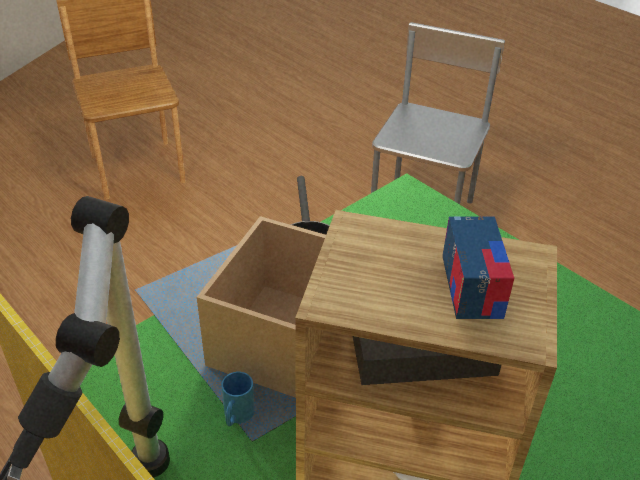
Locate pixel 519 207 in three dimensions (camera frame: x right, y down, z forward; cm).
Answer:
(97.8, -15.9, 364.7)

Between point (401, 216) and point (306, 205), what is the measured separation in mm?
308

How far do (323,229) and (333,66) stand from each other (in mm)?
2971

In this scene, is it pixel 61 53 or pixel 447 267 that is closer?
pixel 447 267

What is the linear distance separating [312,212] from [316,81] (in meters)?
1.307

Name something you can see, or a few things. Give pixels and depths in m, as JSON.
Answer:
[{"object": "mug", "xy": [238, 404], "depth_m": 1.547}]

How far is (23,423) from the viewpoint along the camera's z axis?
1.002 metres

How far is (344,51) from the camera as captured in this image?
4.904m

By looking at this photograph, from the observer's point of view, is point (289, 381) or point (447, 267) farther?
point (289, 381)

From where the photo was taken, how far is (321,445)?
47.01 inches

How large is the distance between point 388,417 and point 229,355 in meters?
0.517

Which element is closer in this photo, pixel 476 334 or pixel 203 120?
pixel 476 334

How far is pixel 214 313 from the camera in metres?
1.576

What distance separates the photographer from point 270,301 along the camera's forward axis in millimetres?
1866

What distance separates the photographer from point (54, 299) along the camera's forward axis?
10.198 feet

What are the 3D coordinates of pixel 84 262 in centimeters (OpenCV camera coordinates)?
(-33.5, 3.2, 105.7)

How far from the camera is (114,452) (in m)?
1.157

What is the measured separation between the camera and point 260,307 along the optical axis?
1.849m
